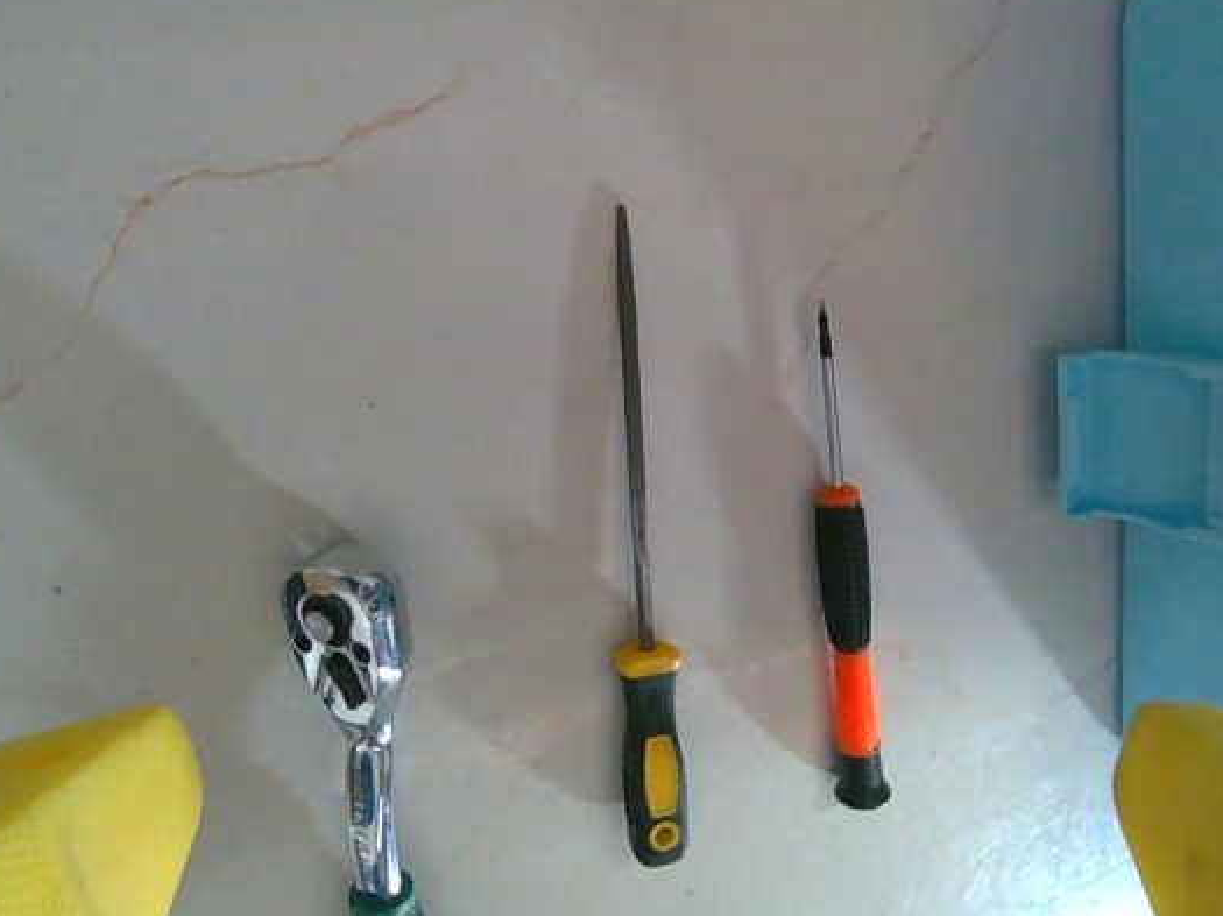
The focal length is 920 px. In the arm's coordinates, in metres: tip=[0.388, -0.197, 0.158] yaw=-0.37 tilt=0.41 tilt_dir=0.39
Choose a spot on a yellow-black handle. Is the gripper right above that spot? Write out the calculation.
Yellow-black handle: at (651, 740)
Spot straight below the gripper: (483, 469)
Error right in the picture ≈ 0.038 m
Error up in the picture ≈ -0.073 m
Picture right, in the arm's axes = (cos(yaw), sin(yaw)) = (cos(-0.37), sin(-0.37)) = (0.932, -0.362)
Picture up, in the arm's axes = (-sin(yaw), cos(yaw)) = (0.362, 0.932)
Move = error right × picture right + error up × picture up = 0.038 × (0.932, -0.362) + (-0.073) × (0.362, 0.932) = (0.009, -0.082) m
Goal = tip + move = (0.388, -0.197) + (0.009, -0.082) = (0.397, -0.279) m
Length of the move = √(0.009² + (-0.082)²) = 0.082 m
Lined up (within 0.02 m)? 0.082 ≥ 0.02, so no
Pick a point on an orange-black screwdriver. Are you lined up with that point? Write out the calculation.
Orange-black screwdriver: at (842, 553)
Spot straight below the gripper: (483, 469)
Error right in the picture ≈ 0.092 m
Error up in the picture ≈ -0.029 m
Picture right, in the arm's axes = (cos(yaw), sin(yaw)) = (cos(-0.37), sin(-0.37)) = (0.932, -0.362)
Picture up, in the arm's axes = (-sin(yaw), cos(yaw)) = (0.362, 0.932)
Move = error right × picture right + error up × picture up = 0.092 × (0.932, -0.362) + (-0.029) × (0.362, 0.932) = (0.075, -0.060) m
Goal = tip + move = (0.388, -0.197) + (0.075, -0.060) = (0.463, -0.257) m
Length of the move = √(0.075² + (-0.060)²) = 0.096 m
Lined up (within 0.02 m)? 0.096 ≥ 0.02, so no
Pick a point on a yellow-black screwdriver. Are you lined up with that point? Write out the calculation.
Yellow-black screwdriver: at (646, 660)
Spot straight below the gripper: (483, 469)
Error right in the picture ≈ 0.039 m
Error up in the picture ≈ -0.053 m
Picture right, in the arm's axes = (cos(yaw), sin(yaw)) = (cos(-0.37), sin(-0.37)) = (0.932, -0.362)
Picture up, in the arm's axes = (-sin(yaw), cos(yaw)) = (0.362, 0.932)
Move = error right × picture right + error up × picture up = 0.039 × (0.932, -0.362) + (-0.053) × (0.362, 0.932) = (0.017, -0.064) m
Goal = tip + move = (0.388, -0.197) + (0.017, -0.064) = (0.405, -0.261) m
Length of the move = √(0.017² + (-0.064)²) = 0.066 m
Lined up (within 0.02 m)? 0.066 ≥ 0.02, so no
